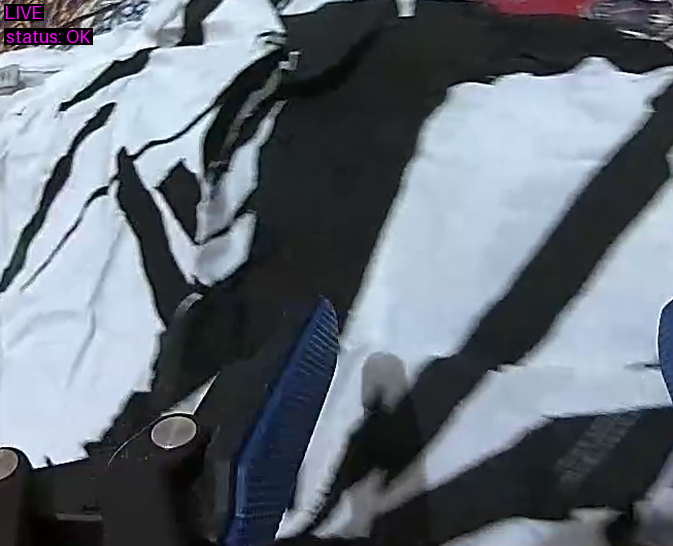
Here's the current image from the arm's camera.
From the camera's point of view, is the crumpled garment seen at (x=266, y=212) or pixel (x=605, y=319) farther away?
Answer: The crumpled garment seen at (x=266, y=212)
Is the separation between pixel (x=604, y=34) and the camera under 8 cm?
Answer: No
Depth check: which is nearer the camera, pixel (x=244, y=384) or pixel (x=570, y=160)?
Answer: Pixel (x=244, y=384)
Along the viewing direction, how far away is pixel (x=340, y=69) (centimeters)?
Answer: 20.1 cm
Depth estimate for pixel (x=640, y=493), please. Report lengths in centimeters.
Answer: 11.9 cm
